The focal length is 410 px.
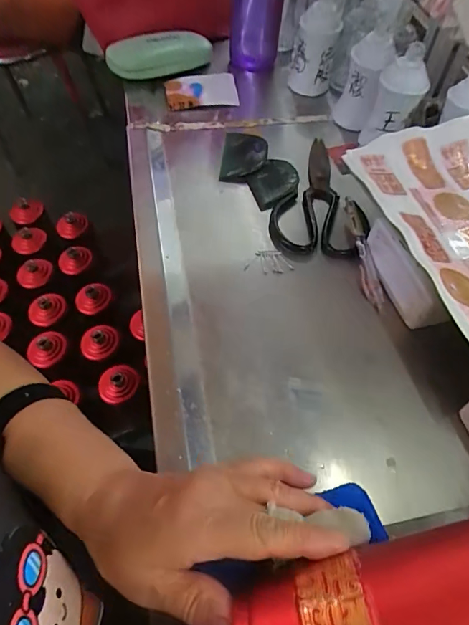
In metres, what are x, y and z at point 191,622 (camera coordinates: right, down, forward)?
(-0.021, 0.152, 0.203)

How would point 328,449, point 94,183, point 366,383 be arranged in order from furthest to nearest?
point 94,183
point 366,383
point 328,449

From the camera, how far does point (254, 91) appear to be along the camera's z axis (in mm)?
619

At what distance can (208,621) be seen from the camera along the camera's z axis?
200mm

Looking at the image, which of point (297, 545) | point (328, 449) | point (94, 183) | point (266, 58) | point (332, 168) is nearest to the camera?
point (297, 545)

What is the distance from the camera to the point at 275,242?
1.435ft

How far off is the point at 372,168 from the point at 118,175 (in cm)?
112.2

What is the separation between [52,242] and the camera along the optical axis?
3.212ft

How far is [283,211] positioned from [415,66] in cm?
20.9

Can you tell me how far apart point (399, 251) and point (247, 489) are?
9.91 inches

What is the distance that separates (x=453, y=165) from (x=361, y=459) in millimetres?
323

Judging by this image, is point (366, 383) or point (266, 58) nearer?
point (366, 383)

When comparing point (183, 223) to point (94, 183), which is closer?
point (183, 223)

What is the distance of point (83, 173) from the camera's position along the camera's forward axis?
54.97 inches

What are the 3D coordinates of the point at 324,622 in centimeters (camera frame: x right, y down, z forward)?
(3.8, 13.1, 17.5)

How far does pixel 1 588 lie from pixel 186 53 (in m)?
0.617

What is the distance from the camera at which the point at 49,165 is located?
1435 mm

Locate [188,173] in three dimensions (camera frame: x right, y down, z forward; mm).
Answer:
(-54, -164, 490)

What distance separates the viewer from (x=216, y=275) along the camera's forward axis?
1.357 feet

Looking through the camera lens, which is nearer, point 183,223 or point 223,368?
point 223,368

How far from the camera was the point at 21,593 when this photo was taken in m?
0.218

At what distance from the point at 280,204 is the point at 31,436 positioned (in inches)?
13.07

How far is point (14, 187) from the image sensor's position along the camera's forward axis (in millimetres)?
1416
